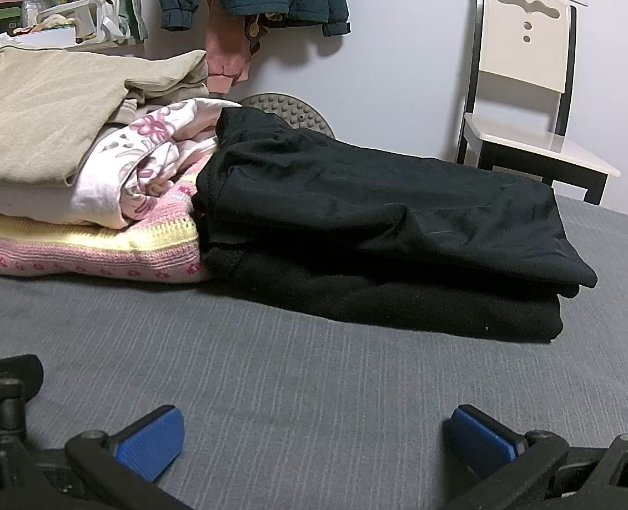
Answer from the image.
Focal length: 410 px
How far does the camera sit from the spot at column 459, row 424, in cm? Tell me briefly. About 12.2 cm from the camera.
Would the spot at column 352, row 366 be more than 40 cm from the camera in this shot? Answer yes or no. No
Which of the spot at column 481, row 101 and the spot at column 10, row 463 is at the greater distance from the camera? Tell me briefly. the spot at column 481, row 101
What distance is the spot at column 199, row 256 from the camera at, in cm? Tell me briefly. Estimated at 19.5 cm.
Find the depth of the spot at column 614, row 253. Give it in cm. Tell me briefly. 27.8 cm.
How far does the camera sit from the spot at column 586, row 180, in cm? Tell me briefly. Looks like 91.7 cm.
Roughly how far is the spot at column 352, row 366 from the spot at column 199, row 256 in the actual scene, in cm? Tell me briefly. Just about 9.0 cm.
